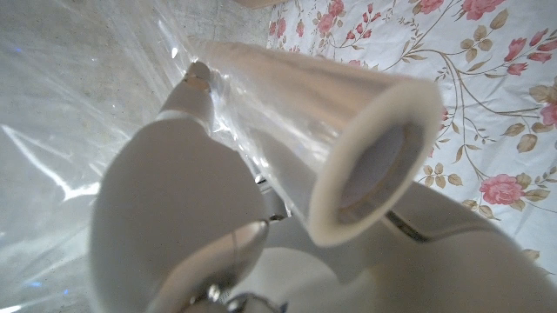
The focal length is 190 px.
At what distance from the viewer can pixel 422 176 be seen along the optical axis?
1.413 feet

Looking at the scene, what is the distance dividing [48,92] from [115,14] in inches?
12.51

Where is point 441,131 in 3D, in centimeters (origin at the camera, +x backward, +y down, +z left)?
(-39.9, -5.6, -34.5)

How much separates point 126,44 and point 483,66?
99.2cm

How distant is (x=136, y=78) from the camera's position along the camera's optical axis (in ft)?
2.434

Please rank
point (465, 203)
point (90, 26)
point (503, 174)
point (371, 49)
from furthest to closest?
point (90, 26), point (371, 49), point (465, 203), point (503, 174)

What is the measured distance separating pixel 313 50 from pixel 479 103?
47.6 cm

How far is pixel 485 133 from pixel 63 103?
44.66 inches

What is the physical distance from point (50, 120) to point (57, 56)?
193mm

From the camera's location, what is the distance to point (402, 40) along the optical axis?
1.484 feet

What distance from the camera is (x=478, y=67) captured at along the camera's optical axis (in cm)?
34.9

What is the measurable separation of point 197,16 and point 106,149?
605 millimetres

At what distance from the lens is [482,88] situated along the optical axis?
0.346 meters

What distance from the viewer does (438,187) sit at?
1.335ft

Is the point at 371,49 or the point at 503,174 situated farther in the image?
the point at 371,49

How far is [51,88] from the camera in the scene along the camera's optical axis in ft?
2.050

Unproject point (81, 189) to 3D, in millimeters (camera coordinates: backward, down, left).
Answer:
(-759, 100, 754)

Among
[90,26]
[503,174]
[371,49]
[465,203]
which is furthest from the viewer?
[90,26]

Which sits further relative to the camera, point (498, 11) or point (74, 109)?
point (74, 109)

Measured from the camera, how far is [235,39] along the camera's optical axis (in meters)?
0.890

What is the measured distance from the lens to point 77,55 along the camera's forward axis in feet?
2.083

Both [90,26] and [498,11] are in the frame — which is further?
[90,26]

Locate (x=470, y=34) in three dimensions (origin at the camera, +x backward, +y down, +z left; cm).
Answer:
(-35.6, -21.4, -36.1)
